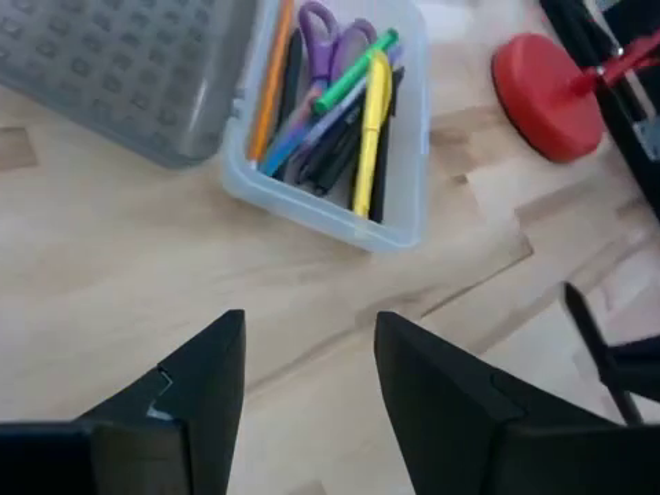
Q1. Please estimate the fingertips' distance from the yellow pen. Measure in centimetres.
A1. 23.6 cm

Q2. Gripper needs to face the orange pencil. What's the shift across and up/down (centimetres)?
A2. left 1.8 cm, then up 2.5 cm

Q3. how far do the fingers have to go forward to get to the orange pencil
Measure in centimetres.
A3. 18.6 cm

